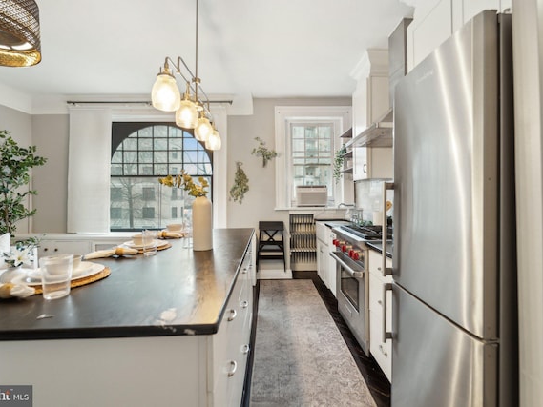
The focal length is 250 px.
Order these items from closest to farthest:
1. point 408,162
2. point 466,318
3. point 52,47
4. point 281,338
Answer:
point 466,318, point 408,162, point 281,338, point 52,47

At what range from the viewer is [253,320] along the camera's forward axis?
2.45 metres

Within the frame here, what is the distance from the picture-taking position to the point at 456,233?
82cm

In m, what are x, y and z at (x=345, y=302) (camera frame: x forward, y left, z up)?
(2.25, -0.67, -0.89)

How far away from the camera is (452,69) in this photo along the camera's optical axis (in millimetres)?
841

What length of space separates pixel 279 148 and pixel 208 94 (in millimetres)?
1307

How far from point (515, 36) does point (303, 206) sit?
312 cm

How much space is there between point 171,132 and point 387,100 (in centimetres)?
309

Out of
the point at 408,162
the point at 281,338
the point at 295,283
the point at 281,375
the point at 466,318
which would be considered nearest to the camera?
the point at 466,318

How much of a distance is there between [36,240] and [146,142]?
78.8 inches

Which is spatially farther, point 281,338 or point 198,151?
point 198,151

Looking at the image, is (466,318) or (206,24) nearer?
(466,318)

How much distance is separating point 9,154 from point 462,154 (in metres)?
4.53

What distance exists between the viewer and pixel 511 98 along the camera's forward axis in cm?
74

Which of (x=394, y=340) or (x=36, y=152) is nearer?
(x=394, y=340)

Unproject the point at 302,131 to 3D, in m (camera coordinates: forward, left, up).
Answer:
(3.94, -0.48, 1.14)

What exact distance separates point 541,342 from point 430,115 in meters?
0.76

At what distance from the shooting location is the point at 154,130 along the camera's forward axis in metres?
3.96

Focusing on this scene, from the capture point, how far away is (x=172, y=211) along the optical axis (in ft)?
13.1

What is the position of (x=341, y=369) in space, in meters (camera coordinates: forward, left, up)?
(1.75, -0.49, -1.16)

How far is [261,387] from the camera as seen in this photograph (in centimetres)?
160

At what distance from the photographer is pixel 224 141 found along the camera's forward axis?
3.76 meters

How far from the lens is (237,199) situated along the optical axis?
12.6 ft
